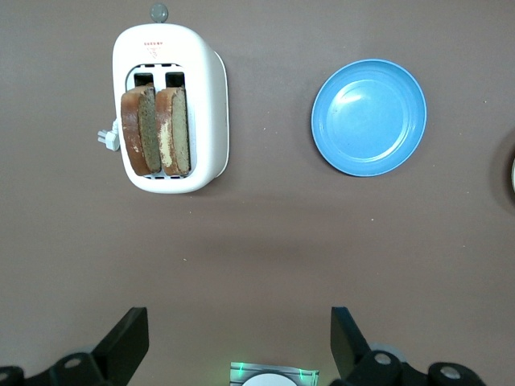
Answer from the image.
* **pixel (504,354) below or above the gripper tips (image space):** below
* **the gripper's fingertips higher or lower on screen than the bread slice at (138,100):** lower
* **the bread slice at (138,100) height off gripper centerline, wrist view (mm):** 153 up
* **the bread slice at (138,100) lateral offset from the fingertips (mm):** 127 left
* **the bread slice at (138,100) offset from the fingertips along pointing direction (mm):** 200
